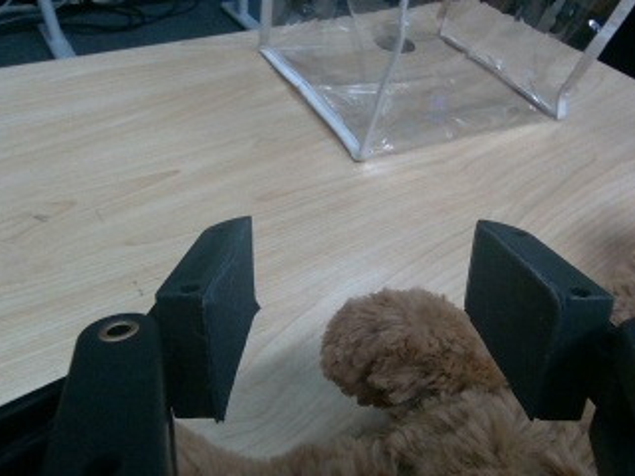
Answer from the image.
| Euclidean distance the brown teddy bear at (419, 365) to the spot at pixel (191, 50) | 42 centimeters |
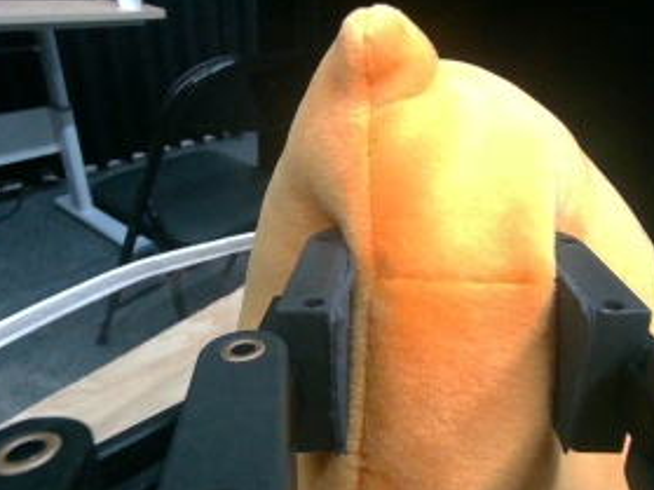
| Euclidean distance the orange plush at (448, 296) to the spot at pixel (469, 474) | 3 centimeters |
